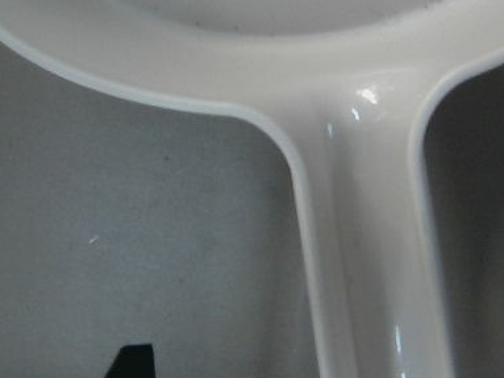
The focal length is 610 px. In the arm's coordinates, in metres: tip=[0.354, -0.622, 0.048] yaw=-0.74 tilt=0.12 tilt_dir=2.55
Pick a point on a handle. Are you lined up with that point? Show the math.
Handle: at (350, 137)
Where the gripper would land: (337, 359)
Error right in the image ≈ 0.004 m
Error up in the image ≈ 0.059 m
Image right, in the arm's axes = (cos(yaw), sin(yaw)) = (cos(-0.74), sin(-0.74)) = (0.738, -0.674)
Image up, in the arm's axes = (-sin(yaw), cos(yaw)) = (0.674, 0.738)
Move = error right × image right + error up × image up = 0.004 × (0.738, -0.674) + 0.059 × (0.674, 0.738) = (0.043, 0.041) m
New position = tip + move = (0.354, -0.622) + (0.043, 0.041) = (0.397, -0.581) m
Distance to move = √(0.043² + 0.041²) = 0.059 m
Lined up (within 0.02 m)? 0.059 ≥ 0.02, so no
